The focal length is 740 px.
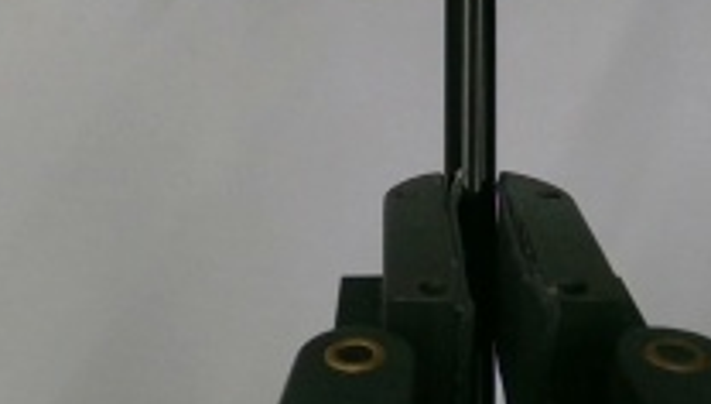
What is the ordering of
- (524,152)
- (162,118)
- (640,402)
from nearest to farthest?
1. (640,402)
2. (524,152)
3. (162,118)

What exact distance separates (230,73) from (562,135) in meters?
0.112

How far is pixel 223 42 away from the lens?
0.259 meters

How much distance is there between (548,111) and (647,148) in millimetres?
32

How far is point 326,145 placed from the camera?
9.43 inches

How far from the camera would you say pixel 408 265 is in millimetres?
81

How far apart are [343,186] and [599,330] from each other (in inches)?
6.43

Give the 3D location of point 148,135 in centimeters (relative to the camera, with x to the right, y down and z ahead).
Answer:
(-6.8, -2.2, 25.0)

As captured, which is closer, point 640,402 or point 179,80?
point 640,402

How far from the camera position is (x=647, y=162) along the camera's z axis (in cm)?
22.2

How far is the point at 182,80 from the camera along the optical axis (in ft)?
0.840

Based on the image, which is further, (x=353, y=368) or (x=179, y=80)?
(x=179, y=80)

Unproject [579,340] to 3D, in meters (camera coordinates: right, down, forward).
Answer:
(0.023, 0.014, 0.074)

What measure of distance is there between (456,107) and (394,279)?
0.023 metres

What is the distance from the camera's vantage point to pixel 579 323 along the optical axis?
74 millimetres

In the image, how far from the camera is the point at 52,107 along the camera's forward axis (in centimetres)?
26.0

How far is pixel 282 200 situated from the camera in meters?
0.235

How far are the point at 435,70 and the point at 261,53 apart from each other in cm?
6.0

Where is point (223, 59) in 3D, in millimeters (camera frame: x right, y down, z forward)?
(-45, -49, 256)

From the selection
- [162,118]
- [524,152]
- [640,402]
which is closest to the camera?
[640,402]

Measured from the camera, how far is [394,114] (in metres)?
0.240

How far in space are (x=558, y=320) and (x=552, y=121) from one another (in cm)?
16.7

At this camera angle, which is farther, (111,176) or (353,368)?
(111,176)
